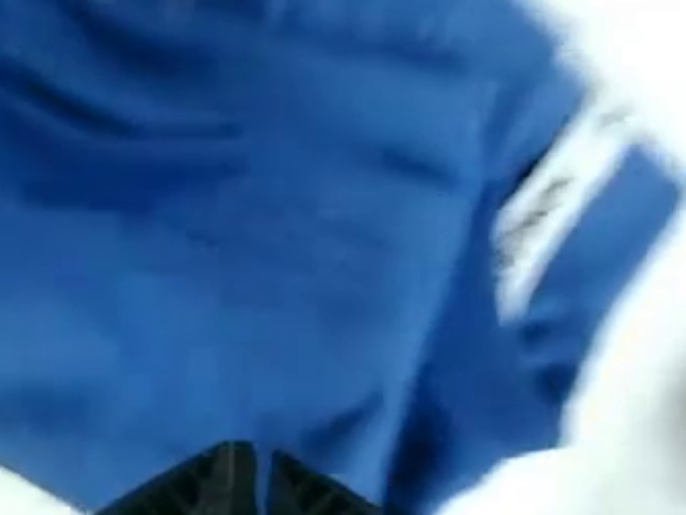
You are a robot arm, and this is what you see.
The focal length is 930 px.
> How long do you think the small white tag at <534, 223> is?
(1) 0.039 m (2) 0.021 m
1
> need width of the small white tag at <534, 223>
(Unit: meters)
0.013 m
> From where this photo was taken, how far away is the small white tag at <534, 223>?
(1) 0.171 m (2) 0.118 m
1
